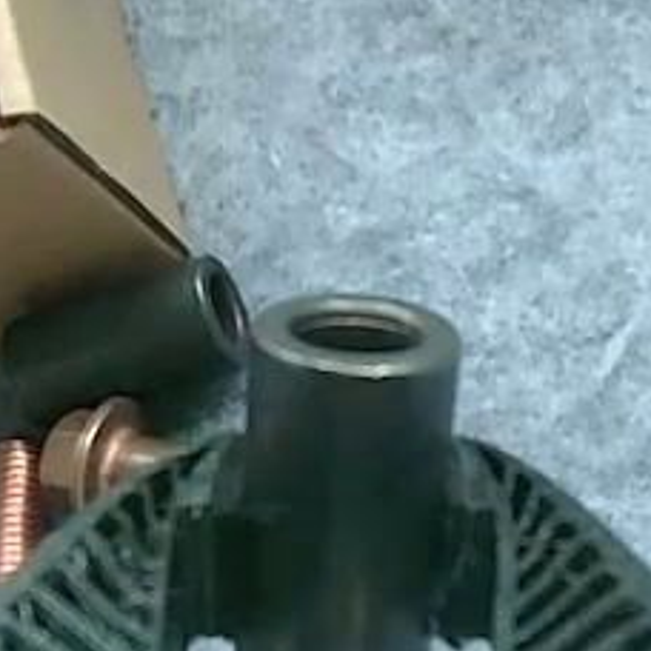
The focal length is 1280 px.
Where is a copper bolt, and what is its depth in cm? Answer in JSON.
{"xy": [101, 443], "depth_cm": 18.8}
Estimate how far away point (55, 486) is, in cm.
18.7
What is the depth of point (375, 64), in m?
0.216
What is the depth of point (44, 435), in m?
0.206
